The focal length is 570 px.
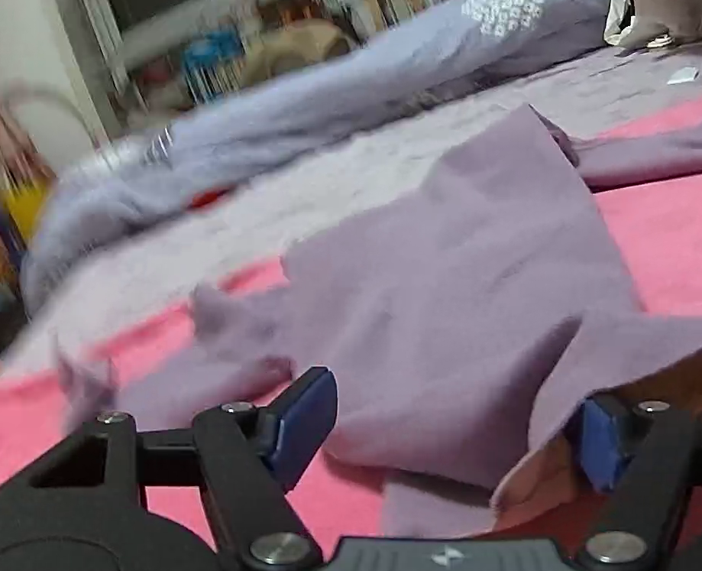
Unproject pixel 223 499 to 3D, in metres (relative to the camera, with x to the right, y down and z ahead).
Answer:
(-0.019, 0.031, 0.078)

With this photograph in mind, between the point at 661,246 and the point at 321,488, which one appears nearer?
the point at 321,488

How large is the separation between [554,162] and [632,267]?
0.104 metres

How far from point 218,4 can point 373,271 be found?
299.0cm

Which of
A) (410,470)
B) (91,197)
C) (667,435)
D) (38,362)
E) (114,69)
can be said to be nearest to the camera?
(667,435)

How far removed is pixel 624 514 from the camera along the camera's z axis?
0.215 feet

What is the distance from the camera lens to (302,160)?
41.34 inches

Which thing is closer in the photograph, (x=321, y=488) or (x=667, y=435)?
(x=667, y=435)

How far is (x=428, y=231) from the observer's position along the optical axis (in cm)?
38.6

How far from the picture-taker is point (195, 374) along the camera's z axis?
386 millimetres

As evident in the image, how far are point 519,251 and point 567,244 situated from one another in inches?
1.12

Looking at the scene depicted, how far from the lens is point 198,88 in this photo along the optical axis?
2833 mm

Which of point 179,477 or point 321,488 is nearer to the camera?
point 179,477

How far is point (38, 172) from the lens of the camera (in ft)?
7.290

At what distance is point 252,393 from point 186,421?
0.049 metres

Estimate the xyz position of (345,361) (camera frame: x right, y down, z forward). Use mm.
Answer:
(-3, 40, 304)

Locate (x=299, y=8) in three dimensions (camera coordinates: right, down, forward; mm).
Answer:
(-278, -1257, 2414)

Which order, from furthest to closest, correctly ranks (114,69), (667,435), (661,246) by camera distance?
(114,69) → (661,246) → (667,435)

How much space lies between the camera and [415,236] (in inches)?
15.20

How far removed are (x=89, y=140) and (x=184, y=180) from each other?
5.271ft

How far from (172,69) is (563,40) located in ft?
7.958

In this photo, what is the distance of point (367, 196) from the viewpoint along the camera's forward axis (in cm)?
69.8

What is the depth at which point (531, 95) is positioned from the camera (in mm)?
881
